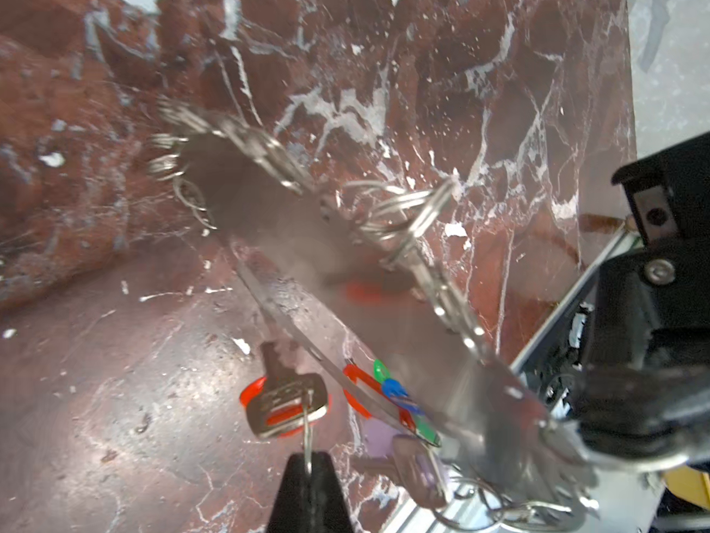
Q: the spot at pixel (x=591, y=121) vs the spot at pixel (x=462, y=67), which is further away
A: The farther one is the spot at pixel (x=591, y=121).
